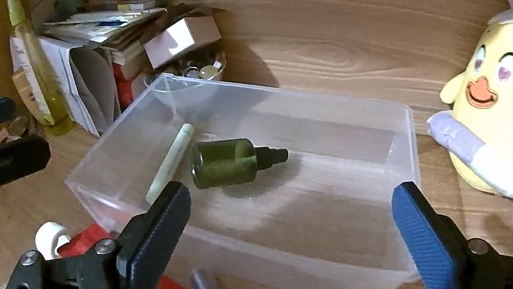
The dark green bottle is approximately 4.0cm in width.
